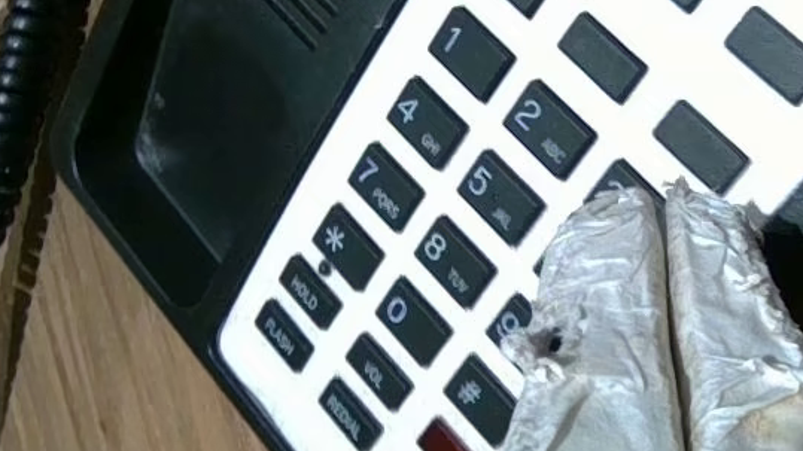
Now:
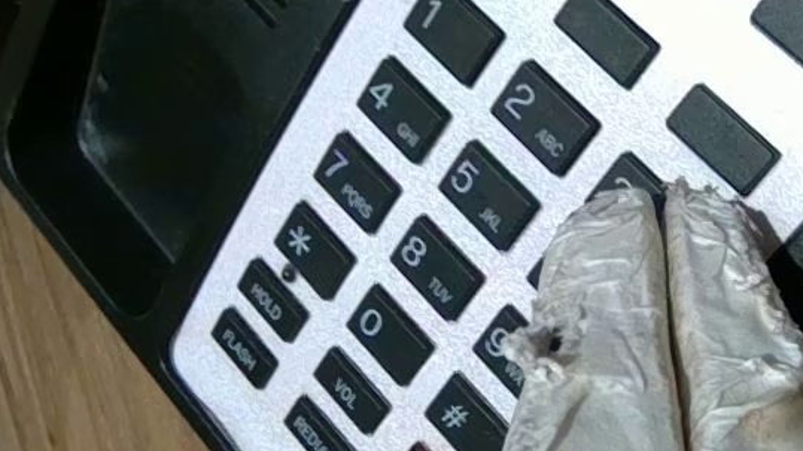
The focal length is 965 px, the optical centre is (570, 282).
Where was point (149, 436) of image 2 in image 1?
[194, 423]
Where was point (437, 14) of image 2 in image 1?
[457, 39]
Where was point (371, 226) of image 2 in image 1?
[398, 225]
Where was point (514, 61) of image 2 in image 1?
[523, 80]
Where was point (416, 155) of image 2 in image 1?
[438, 162]
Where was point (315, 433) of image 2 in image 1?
[346, 411]
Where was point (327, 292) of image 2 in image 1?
[358, 284]
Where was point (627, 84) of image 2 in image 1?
[620, 100]
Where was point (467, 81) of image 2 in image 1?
[482, 97]
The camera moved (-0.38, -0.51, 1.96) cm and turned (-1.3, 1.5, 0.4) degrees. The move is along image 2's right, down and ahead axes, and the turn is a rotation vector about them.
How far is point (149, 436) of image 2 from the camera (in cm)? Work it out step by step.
Match in image 1: (194, 423)
Lens distortion: small
With the camera's turn undone = (194, 423) rotated by (1.3, -1.5, -0.4) degrees = (167, 405)
Parallax in y = 405 - 436 = -31 px
Pixels from centre = 405 - 282 = 123 px
Depth = (focal length · move down - pixels from centre · move ahead) / parallax = (965 · (-0.51) - 123 · 1.96) / (-31) = (-492.15 - 241.08) / (-31) = -733.23 / (-31) = 23.7 cm
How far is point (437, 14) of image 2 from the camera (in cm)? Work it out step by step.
Match in image 1: (457, 39)
Lens distortion: small
With the camera's turn undone = (457, 39) rotated by (1.3, -1.5, -0.4) degrees = (429, 16)
Parallax in x = 429 - 437 = -8 px, too small to triangulate
Depth by eye ≈ 15.7 cm
